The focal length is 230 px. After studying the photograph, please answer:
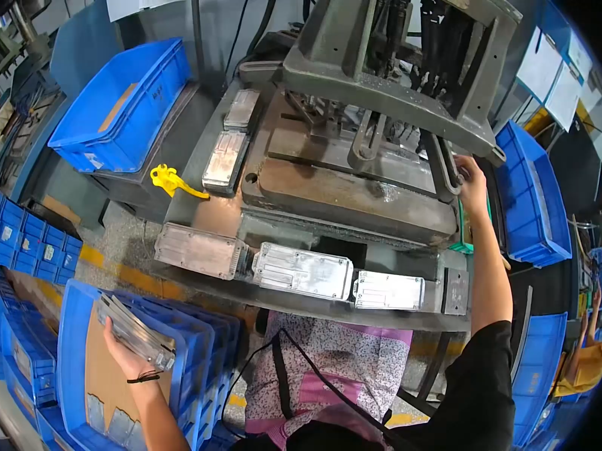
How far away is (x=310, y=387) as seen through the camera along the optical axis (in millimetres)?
438

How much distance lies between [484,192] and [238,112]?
609 millimetres

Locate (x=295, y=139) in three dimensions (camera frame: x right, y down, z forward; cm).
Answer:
(-0.9, -16.5, 42.4)

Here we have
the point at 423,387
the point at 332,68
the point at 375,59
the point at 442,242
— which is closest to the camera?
the point at 332,68

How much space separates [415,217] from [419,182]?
3.42 inches

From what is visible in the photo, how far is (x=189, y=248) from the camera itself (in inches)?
14.00

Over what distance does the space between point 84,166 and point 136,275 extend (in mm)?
745

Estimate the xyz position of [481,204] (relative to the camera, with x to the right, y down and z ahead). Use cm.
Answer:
(35.0, -4.1, 34.2)

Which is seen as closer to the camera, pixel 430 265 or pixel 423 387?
pixel 430 265

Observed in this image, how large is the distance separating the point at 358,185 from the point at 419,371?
1241 millimetres

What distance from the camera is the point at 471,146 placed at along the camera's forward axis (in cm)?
26.6

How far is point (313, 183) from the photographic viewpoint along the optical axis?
39.8 cm

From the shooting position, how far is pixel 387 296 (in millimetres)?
409

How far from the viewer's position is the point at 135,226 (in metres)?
1.160

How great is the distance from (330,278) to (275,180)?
0.629ft

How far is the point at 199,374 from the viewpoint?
1.453 feet

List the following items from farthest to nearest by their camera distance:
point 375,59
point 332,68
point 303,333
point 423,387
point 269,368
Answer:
point 423,387
point 303,333
point 269,368
point 375,59
point 332,68

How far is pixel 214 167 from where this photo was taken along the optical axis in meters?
0.488

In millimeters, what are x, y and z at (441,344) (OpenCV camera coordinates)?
(693, 563, 855)

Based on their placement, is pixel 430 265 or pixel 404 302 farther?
pixel 430 265

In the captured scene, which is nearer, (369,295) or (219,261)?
(219,261)

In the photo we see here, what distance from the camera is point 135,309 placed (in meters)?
0.337

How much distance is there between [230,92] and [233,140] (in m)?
0.187
